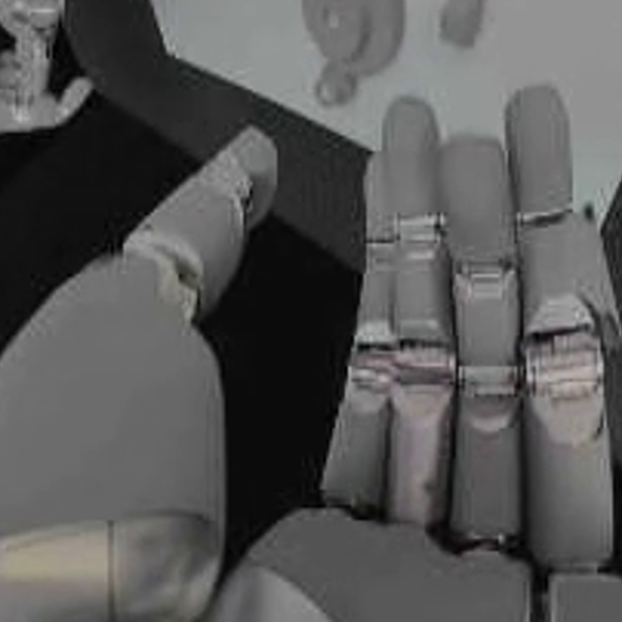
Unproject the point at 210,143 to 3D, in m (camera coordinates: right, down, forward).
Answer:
(-0.112, -0.149, 0.440)

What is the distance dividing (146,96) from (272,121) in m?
0.26

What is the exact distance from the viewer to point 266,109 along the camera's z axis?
12.89 inches

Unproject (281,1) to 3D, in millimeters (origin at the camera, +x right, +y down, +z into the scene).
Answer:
(-19, -157, 235)

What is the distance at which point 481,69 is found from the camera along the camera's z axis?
0.568ft

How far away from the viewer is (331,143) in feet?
0.96

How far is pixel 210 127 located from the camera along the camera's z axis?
415 millimetres

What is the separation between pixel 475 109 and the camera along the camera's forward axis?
0.19 m

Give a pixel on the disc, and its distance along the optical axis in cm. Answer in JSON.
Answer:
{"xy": [352, 1], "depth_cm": 18.2}

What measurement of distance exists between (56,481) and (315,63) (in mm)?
250

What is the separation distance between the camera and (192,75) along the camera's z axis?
0.38 meters

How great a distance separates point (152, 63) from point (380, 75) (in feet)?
1.05

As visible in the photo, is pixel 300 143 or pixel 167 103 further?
pixel 167 103

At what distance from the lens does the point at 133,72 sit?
1.550 ft

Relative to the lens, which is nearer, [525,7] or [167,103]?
[525,7]

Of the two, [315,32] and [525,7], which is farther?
[315,32]

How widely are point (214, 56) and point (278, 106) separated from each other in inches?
2.88

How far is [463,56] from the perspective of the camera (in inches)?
6.93
